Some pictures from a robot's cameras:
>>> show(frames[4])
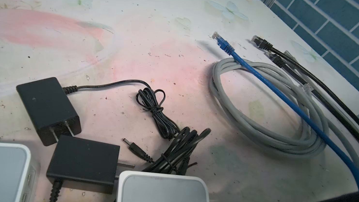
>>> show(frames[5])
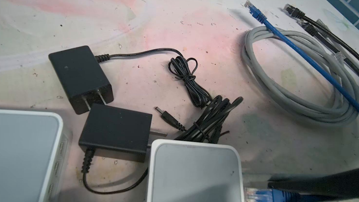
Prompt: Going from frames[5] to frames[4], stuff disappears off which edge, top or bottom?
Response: bottom

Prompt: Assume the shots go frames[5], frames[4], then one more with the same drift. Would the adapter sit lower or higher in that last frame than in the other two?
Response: lower

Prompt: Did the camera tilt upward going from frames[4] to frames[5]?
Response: no

